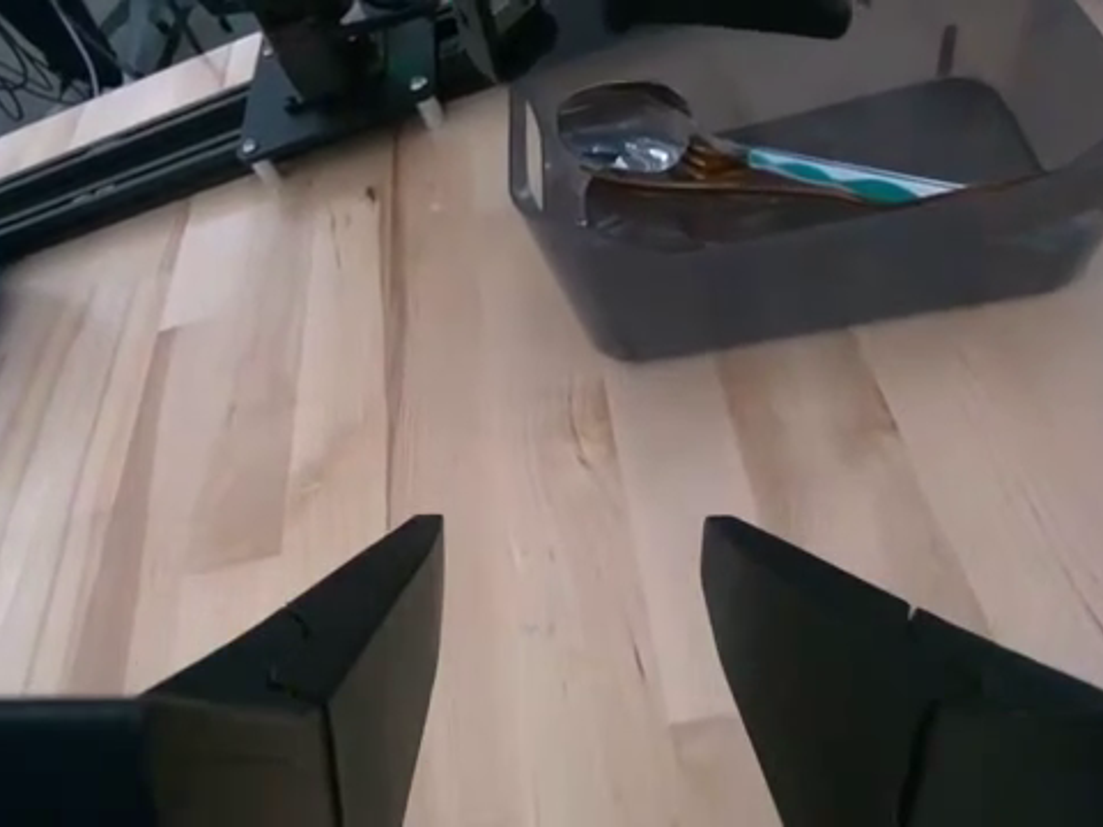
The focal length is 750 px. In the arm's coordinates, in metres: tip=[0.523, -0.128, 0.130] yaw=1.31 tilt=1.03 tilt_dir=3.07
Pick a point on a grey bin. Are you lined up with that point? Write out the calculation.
Grey bin: pixel (849, 219)
Spot straight below the gripper: (686, 760)
Gap right in the image ≈ 0.076 m
Gap up in the image ≈ 0.137 m
Image right, in the arm's axes = (cos(yaw), sin(yaw)) = (cos(1.31), sin(1.31)) = (0.258, 0.966)
Image up, in the arm's axes = (-sin(yaw), cos(yaw)) = (-0.966, 0.258)
Move = gap right × image right + gap up × image up = 0.076 × (0.258, 0.966) + 0.137 × (-0.966, 0.258) = (-0.113, 0.109) m
Goal = tip + move = (0.523, -0.128) + (-0.113, 0.109) = (0.410, -0.019) m
Length of the move = √((-0.113)² + 0.109²) = 0.157 m
Lined up (within 0.02 m)? 0.157 ≥ 0.02, so no
